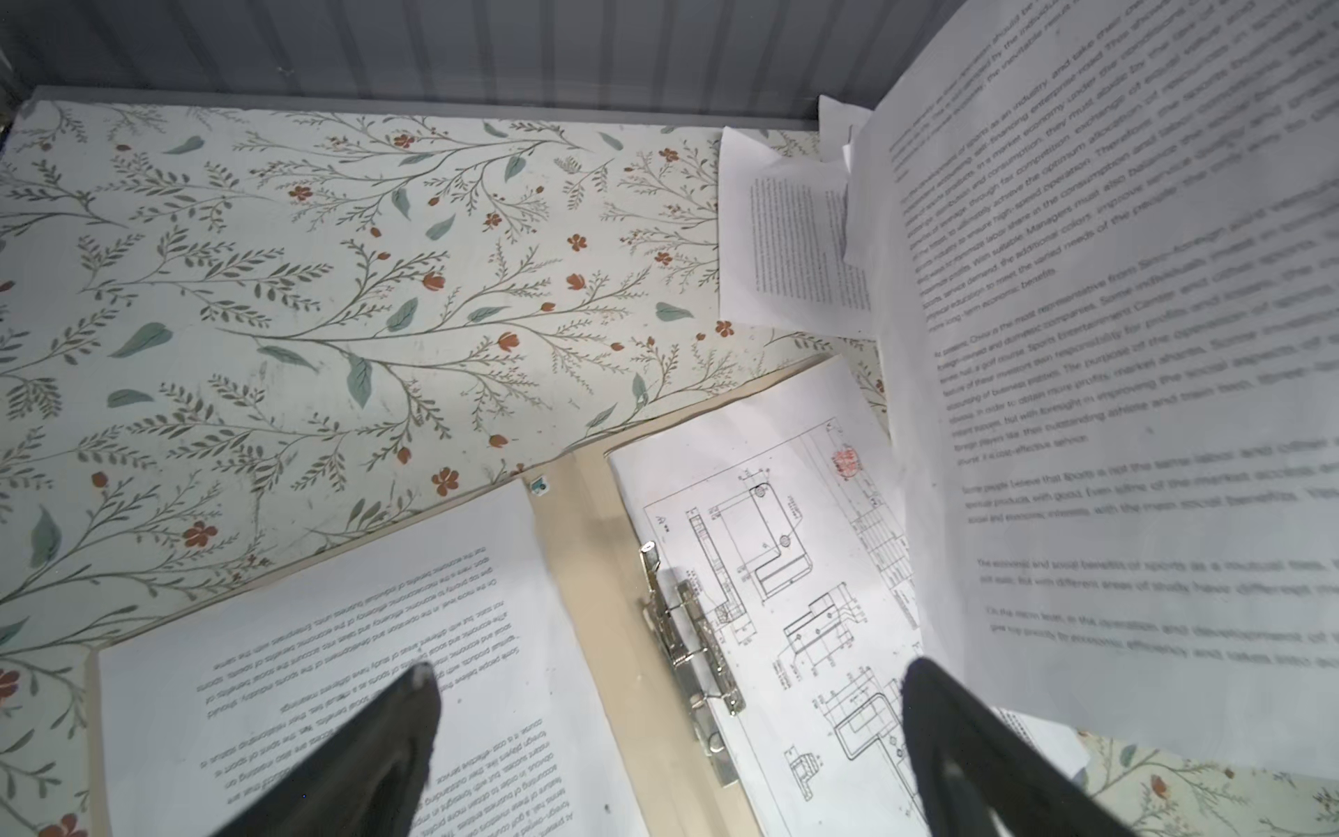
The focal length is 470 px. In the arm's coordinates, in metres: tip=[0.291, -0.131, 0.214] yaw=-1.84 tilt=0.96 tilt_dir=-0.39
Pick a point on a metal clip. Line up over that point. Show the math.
Metal clip: pixel (689, 653)
Where the gripper would land: (605, 689)
Offset right in the image ~ 0.047 m
Offset up in the image ~ 0.017 m
Image right, in the arm's axes = (cos(yaw), sin(yaw)) = (cos(-1.84), sin(-1.84)) = (-0.266, -0.964)
Image up, in the arm's axes = (-sin(yaw), cos(yaw)) = (0.964, -0.266)
Move = offset right * image right + offset up * image up = 0.047 * (-0.266, -0.964) + 0.017 * (0.964, -0.266) = (0.004, -0.050) m
Goal = tip + move = (0.291, -0.131) + (0.004, -0.050) = (0.295, -0.181) m
Length of the move = sqrt(0.004**2 + (-0.050)**2) = 0.050 m
Already lined up (within 0.02 m)? 0.050 >= 0.02, so no
